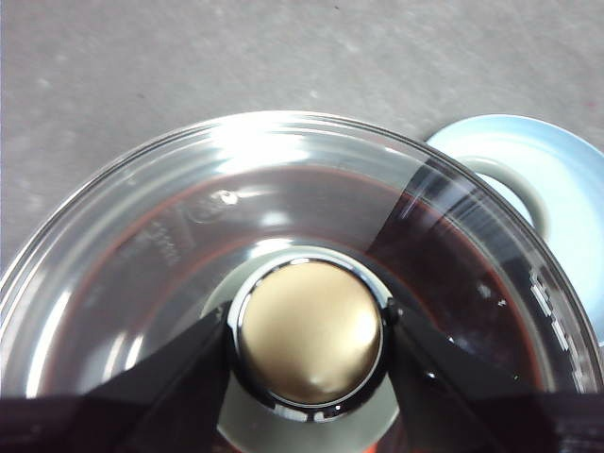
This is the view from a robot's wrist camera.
the little knob seen at (309,332) compared to the spot at pixel (3,336), nearer ... The little knob seen at (309,332).
the spot at pixel (284,427) distance to camera ... 0.115 meters.
viewer distance to the spot at pixel (495,249) ... 0.195 meters.
distance from camera to the spot at pixel (350,439) ... 0.120 meters.
more remote of the spot at pixel (532,74) and the spot at pixel (373,280) ... The spot at pixel (532,74).
Euclidean the spot at pixel (421,87)–the spot at pixel (350,439) ... 0.370 meters.
line length the spot at pixel (3,336) to the little knob seen at (309,332) ... 0.137 meters.
